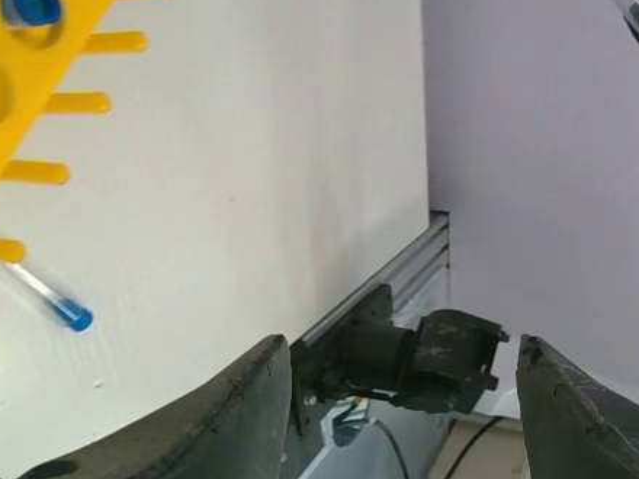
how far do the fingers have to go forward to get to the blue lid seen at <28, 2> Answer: Around 108 millimetres to go.
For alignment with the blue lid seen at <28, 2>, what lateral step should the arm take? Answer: Approximately 118 millimetres left.
